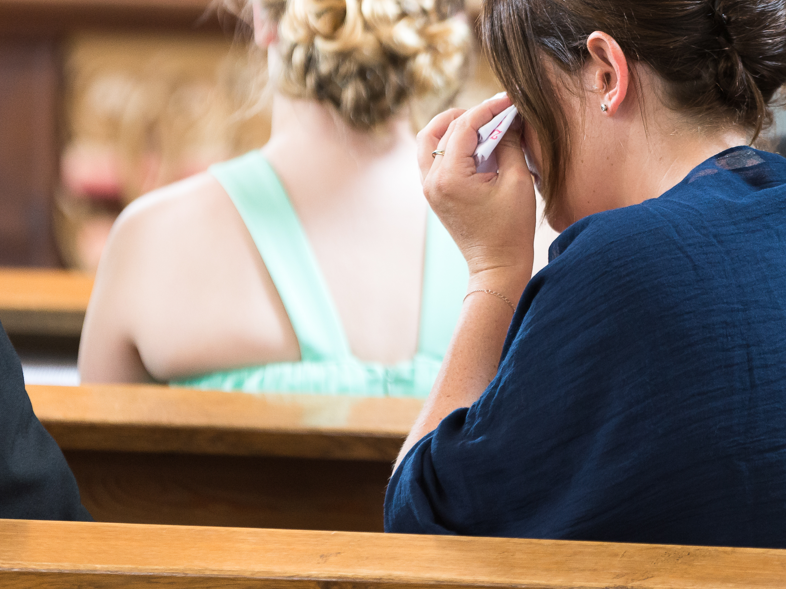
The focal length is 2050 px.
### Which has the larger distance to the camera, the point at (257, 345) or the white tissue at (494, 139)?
the point at (257, 345)

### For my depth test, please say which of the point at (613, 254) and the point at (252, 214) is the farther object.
the point at (252, 214)

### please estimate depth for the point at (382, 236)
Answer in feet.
6.5ft

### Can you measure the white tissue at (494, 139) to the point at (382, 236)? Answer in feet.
1.4ft

